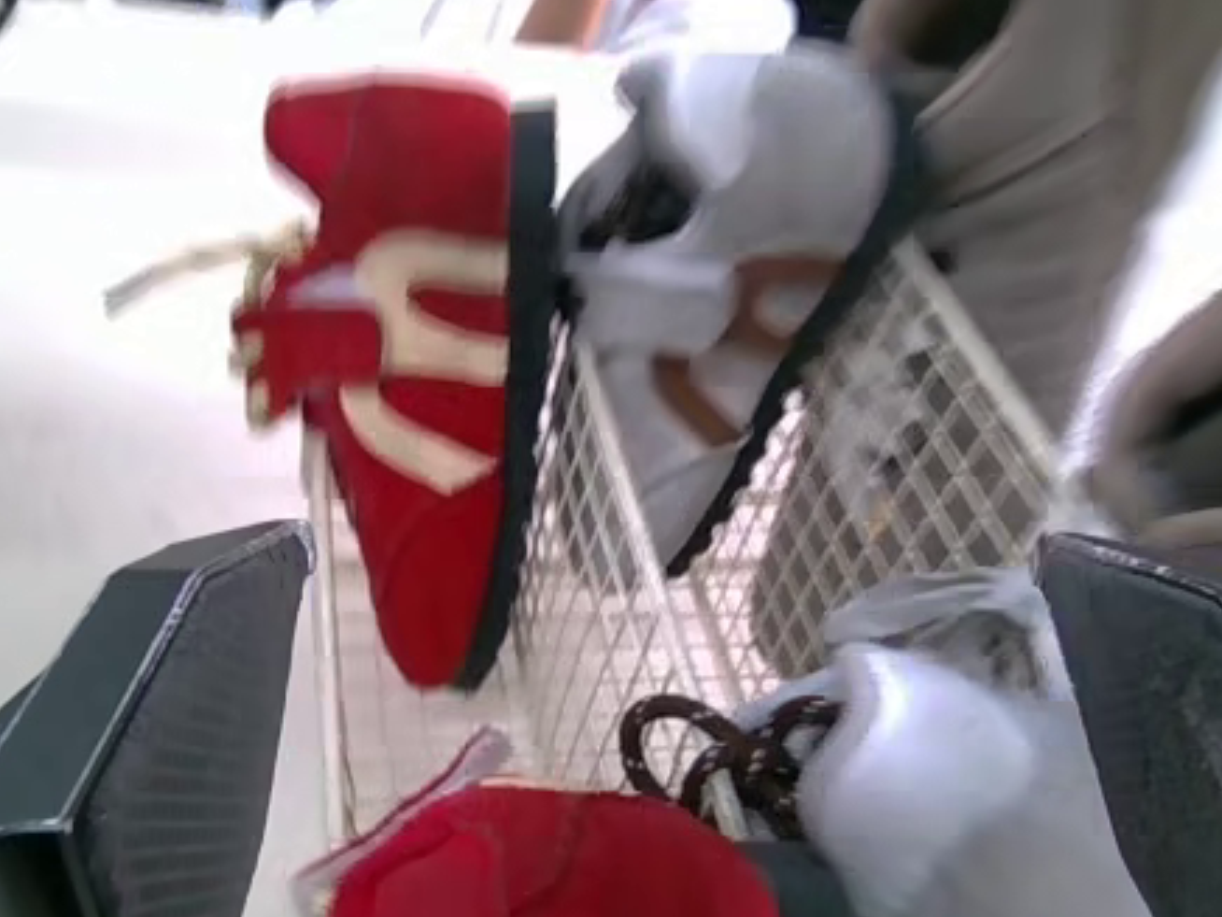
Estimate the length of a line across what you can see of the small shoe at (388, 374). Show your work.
Physical span: about 12.5 cm
Edges: (370, 577), (415, 77)
Apparent span = sqrt((415 - 370)^2 + (577 - 77)^2) = 502 px
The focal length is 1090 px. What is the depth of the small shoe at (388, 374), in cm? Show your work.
Depth = focal length * physical span / apparent span = 1090 * 12.5 / 502 = 27.1 cm
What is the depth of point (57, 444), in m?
0.415
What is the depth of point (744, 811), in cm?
18.3
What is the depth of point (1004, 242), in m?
0.252
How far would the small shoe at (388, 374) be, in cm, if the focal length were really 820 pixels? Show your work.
Depth = focal length * physical span / apparent span = 820 * 12.5 / 502 = 20.4 cm
